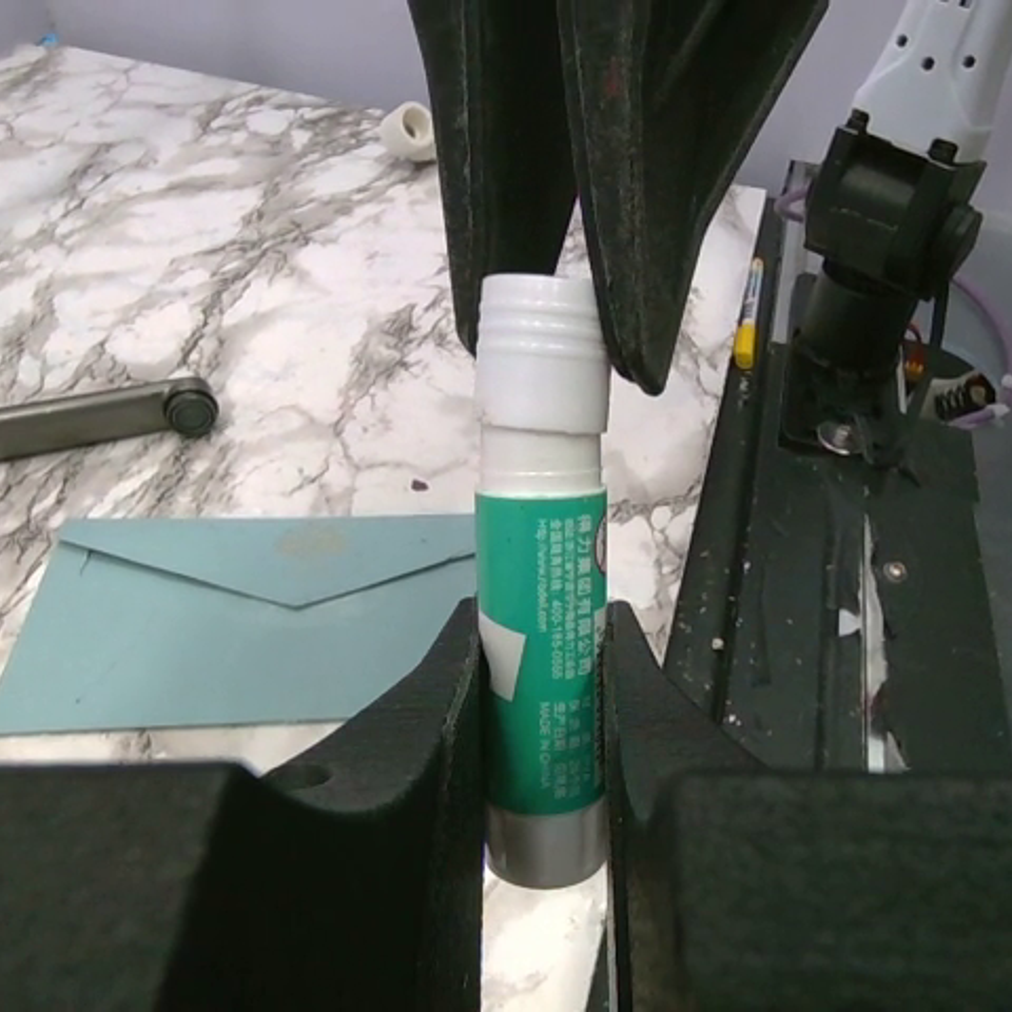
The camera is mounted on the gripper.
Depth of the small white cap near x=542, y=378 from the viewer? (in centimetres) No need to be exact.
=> ~11 cm
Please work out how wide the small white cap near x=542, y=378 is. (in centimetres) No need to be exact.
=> ~2 cm
